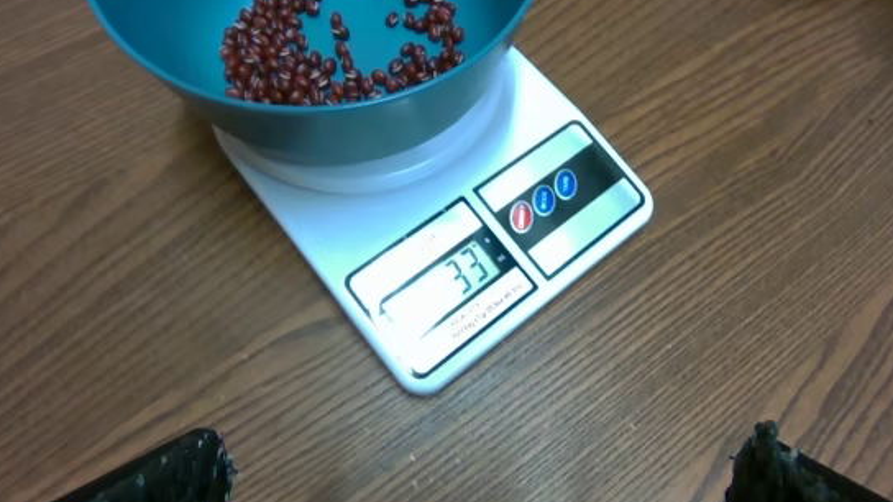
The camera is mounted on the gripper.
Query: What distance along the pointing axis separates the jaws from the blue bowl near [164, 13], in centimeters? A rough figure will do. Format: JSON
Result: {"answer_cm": 17}
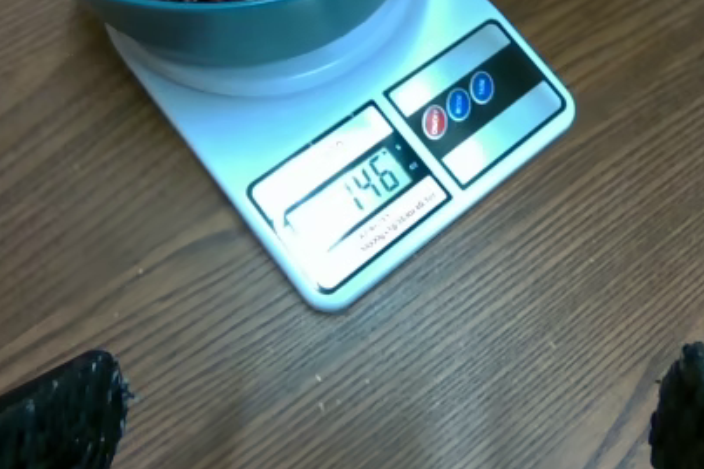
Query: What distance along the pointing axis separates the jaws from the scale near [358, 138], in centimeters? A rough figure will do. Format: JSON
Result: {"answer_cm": 16}
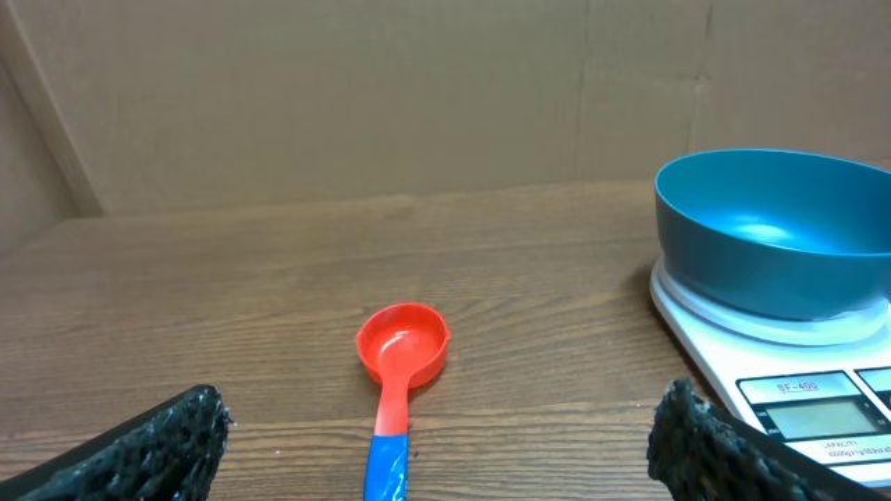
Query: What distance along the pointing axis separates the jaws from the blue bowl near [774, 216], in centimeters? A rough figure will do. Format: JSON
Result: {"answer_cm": 28}
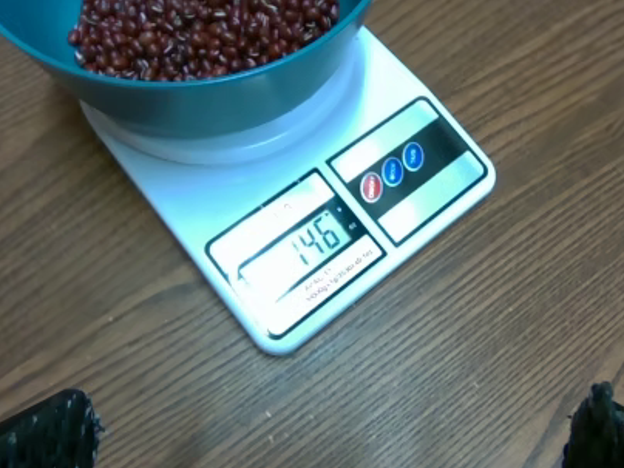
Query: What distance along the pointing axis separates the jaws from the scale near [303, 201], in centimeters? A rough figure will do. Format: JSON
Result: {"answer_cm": 16}
